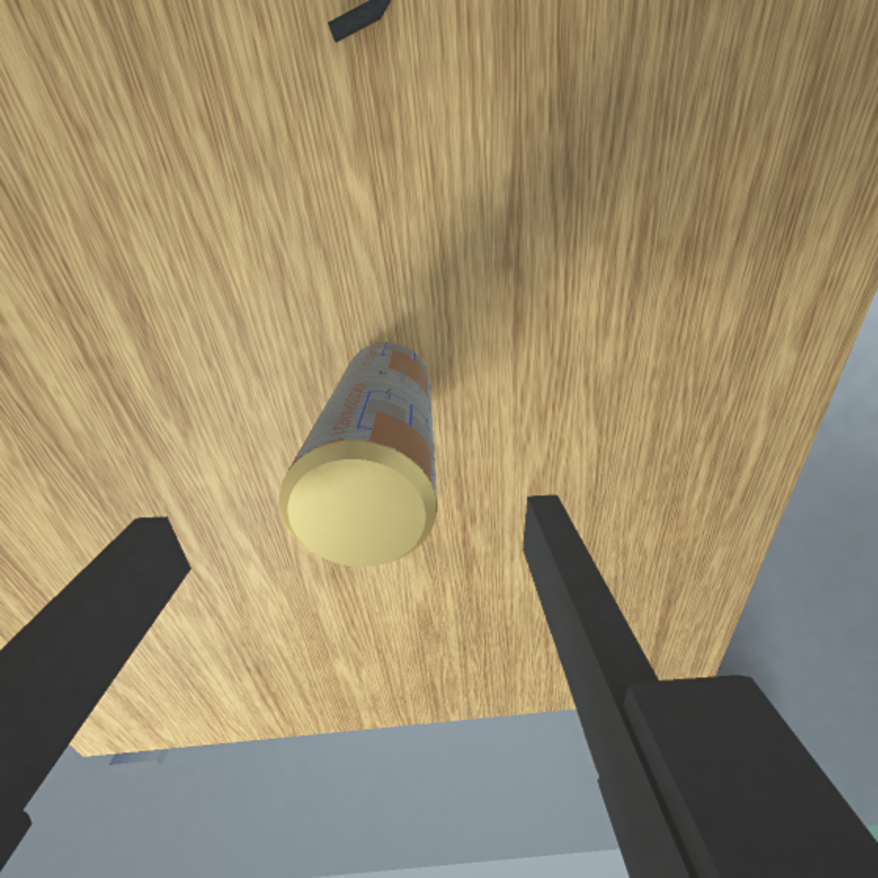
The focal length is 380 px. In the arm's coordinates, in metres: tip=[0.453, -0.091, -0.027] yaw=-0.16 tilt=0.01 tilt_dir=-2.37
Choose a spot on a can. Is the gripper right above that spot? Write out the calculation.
Can: at (367, 464)
Where the gripper would land: (361, 503)
Gap right in the picture ≈ 0.004 m
Gap up in the picture ≈ 0.015 m
Picture right, in the arm's axes = (cos(yaw), sin(yaw)) = (cos(-0.16), sin(-0.16)) = (0.987, -0.159)
Picture up, in the arm's axes = (-sin(yaw), cos(yaw)) = (0.159, 0.987)
Move = gap right × picture right + gap up × picture up = 0.004 × (0.987, -0.159) + 0.015 × (0.159, 0.987) = (0.006, 0.014) m
New position = tip + move = (0.453, -0.091) + (0.006, 0.014) = (0.459, -0.077) m
Distance to move = √(0.006² + 0.014²) = 0.015 m
Lined up (within 0.02 m)? 0.015 < 0.02, so yes
